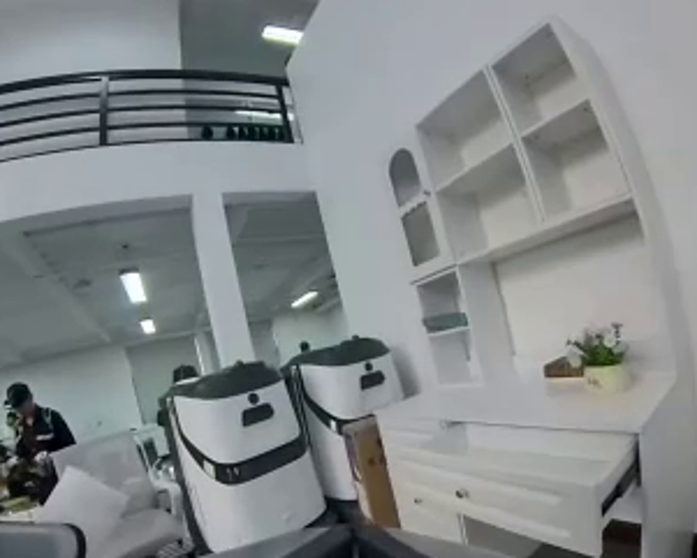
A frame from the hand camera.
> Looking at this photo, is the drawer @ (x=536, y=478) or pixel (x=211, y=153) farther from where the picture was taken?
pixel (x=211, y=153)
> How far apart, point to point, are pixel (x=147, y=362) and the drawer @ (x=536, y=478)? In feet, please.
around 18.1 feet
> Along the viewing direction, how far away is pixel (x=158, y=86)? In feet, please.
around 9.3 feet
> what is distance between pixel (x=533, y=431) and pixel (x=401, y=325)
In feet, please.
around 4.4 feet
